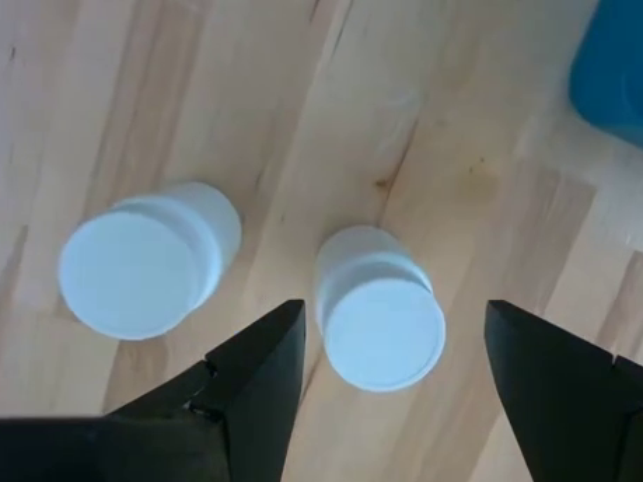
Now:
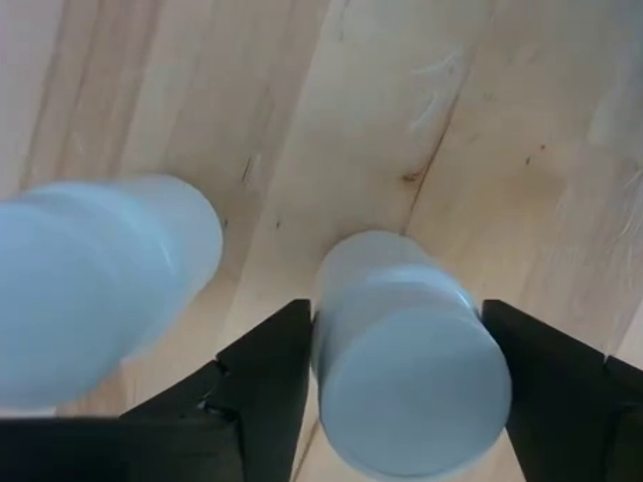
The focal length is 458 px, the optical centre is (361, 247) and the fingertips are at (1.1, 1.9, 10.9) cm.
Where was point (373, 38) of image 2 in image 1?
[355, 76]
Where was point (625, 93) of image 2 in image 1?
[543, 119]
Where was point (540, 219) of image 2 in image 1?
[481, 215]
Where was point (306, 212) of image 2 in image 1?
[304, 209]
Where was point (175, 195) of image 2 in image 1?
[206, 198]
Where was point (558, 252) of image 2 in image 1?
[495, 240]
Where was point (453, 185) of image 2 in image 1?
[414, 189]
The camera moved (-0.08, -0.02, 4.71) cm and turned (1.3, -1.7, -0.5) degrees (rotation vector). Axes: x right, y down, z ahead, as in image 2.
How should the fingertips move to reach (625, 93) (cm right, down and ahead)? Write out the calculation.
Match in image 1: (543, 119)
Lens distortion: small
Corrected for the turn = (543, 119) rotated by (-1.3, 1.7, 0.5) degrees = (559, 130)
Disparity in x = 559 - 625 = -66 px
Pixels from centre = 559 - 361 = 198 px
Depth = (focal length * move right - pixels from centre * move ahead) / disparity = (458 * (-0.08) - 198 * 4.71) / (-66) = (-36.64 - 932.58) / (-66) = -969.22 / (-66) = 14.7 cm
Right of the camera = (x - centre x) * depth / focal length = (625 - 361) * 14.7 / 458 = 8.5 cm
Down from the camera = (y - centre y) * depth / focal length = (93 - 247) * 14.7 / 458 = -4.9 cm
From the fingertips = (right, down, depth) - fingertips = (8.5, -4.9, 14.7) - (1.1, 1.9, 10.9) = (7.4, -6.8, 3.8) cm
Would the fingertips close on that exact spot? no
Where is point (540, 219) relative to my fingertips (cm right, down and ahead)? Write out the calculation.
Match in image 1: (481, 215)
Lens distortion: small
Corrected for the turn = (481, 215) rotated by (-1.3, 1.7, 0.5) degrees = (496, 226)
Disparity in x = 496 - 540 = -44 px
Pixels from centre = 496 - 361 = 135 px
Depth = (focal length * move right - pixels from centre * move ahead) / disparity = (458 * (-0.08) - 135 * 4.71) / (-44) = (-36.64 - 635.85) / (-44) = -672.49 / (-44) = 15.3 cm
Right of the camera = (x - centre x) * depth / focal length = (540 - 361) * 15.3 / 458 = 6.0 cm
Down from the camera = (y - centre y) * depth / focal length = (219 - 247) * 15.3 / 458 = -0.9 cm
From the fingertips = (right, down, depth) - fingertips = (6.0, -0.9, 15.3) - (1.1, 1.9, 10.9) = (4.9, -2.8, 4.4) cm
Would the fingertips close on that exact spot? no
